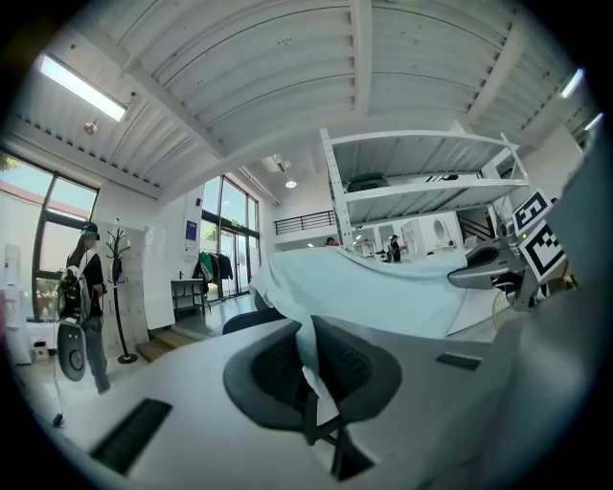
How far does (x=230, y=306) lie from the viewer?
341.0cm

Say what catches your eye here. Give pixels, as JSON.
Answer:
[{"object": "cloth", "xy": [374, 293]}]

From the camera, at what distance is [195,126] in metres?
1.170

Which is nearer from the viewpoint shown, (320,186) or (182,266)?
(182,266)

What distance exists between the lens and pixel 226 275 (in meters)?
3.646

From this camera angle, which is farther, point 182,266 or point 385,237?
point 385,237

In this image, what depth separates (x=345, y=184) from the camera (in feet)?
4.379

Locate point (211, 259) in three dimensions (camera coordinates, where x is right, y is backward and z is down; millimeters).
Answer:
(-2355, -3253, 460)

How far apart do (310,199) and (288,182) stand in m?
1.401

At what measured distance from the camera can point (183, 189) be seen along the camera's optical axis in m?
2.062

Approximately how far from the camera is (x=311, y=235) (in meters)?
7.030

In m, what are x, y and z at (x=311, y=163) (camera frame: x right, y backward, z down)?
(0.303, -6.119, -3.580)

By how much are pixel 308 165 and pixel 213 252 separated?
536.3 centimetres

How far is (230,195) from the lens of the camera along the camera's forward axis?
16.337 feet

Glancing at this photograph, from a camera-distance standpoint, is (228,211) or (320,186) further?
(320,186)

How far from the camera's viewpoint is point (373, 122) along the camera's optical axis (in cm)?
134.9

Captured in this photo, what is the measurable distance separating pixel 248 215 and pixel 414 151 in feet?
20.088

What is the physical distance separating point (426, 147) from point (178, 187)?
338.4cm
